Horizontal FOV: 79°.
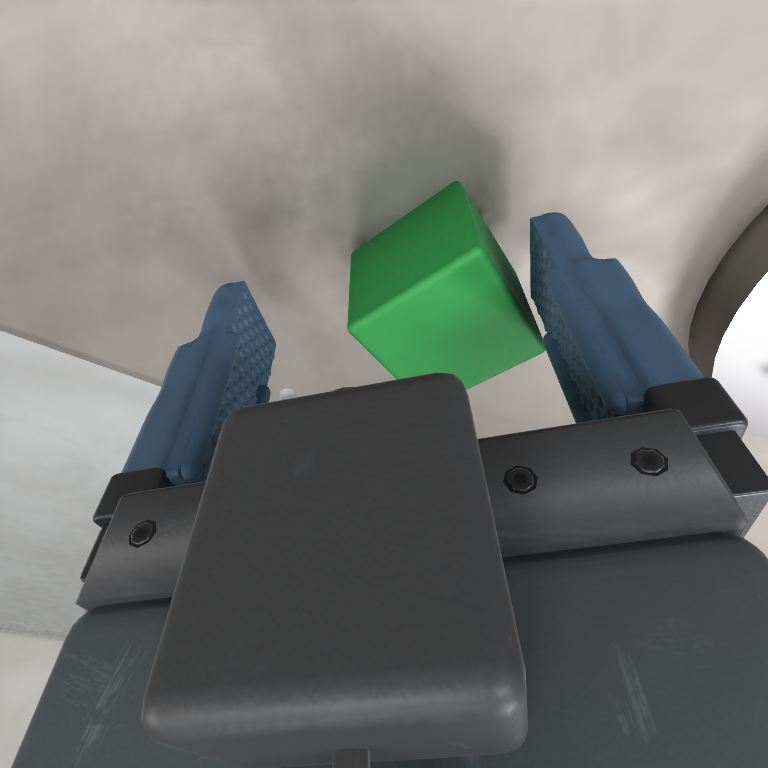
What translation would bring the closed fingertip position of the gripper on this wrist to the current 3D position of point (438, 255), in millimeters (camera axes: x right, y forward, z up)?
(13, -26, 3)

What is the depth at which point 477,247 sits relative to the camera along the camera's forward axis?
0.120 m

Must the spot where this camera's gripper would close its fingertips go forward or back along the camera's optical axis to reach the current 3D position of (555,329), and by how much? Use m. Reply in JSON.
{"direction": "back", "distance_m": 0.024}

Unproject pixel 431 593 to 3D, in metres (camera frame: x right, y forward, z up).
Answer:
(0.004, 0.038, -0.017)

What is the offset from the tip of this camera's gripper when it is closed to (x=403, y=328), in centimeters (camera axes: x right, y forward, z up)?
(0.4, -1.8, -1.6)

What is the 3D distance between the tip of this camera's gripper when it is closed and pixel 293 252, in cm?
4.0

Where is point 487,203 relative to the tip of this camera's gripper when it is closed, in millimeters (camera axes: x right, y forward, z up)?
(33, 2, 28)

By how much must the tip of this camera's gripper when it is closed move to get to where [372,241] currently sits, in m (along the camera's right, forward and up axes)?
(-0.006, 0.006, 0.017)

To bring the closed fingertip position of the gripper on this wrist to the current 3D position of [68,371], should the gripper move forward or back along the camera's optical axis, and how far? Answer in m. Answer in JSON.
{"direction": "forward", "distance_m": 1.162}

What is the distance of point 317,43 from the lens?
0.125 m

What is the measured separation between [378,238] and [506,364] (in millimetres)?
61

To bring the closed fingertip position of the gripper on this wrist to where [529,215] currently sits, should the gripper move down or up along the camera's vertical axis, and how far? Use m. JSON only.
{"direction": "up", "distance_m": 0.025}

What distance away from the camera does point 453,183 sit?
149 mm

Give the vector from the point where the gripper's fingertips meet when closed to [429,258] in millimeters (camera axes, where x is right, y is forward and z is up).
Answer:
(11, -24, 3)

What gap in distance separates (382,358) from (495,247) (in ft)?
0.168

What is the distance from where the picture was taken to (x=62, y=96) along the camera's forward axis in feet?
0.433

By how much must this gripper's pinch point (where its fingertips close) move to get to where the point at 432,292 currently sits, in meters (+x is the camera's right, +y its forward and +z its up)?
(0.011, -0.027, -0.007)

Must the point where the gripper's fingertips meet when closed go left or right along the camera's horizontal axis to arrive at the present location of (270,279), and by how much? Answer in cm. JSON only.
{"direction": "left", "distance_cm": 4.5}

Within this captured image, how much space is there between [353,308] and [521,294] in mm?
56

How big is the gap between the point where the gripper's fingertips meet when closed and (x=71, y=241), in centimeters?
11.3
